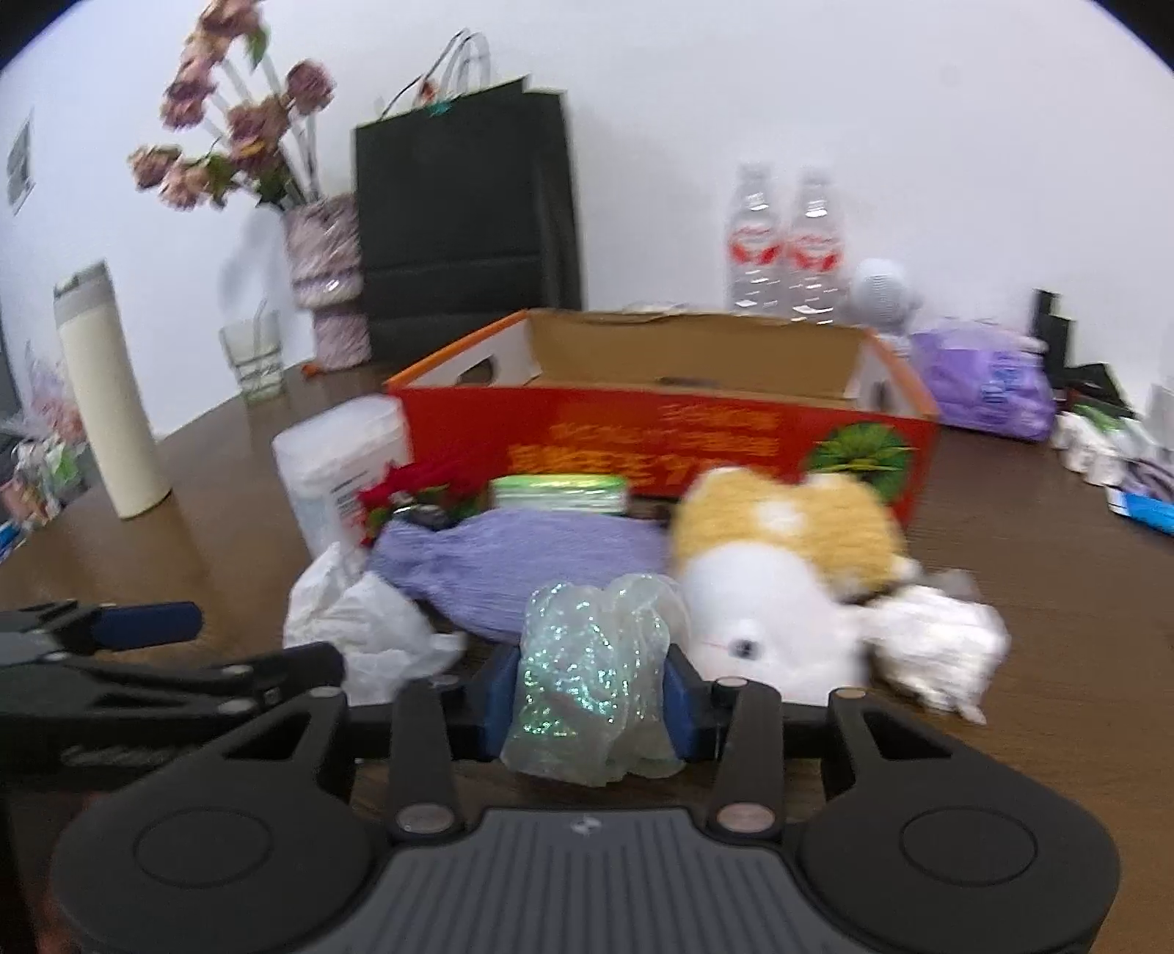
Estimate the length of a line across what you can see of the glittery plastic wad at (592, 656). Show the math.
True size ≈ 5.1 cm
Endpoints: (591, 787), (593, 586)
Apparent size = √((593 - 591)² + (787 - 586)²) = 201 px
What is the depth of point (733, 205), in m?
0.494
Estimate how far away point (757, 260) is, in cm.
50.1
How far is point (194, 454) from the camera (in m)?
0.471
